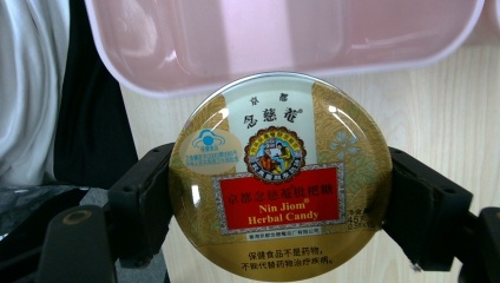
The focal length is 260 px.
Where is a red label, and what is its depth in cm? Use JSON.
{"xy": [263, 204], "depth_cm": 7.2}
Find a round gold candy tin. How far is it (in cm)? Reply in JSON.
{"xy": [280, 173], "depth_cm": 7.0}
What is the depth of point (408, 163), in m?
0.074
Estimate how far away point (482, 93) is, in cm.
23.8
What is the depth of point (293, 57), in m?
0.227
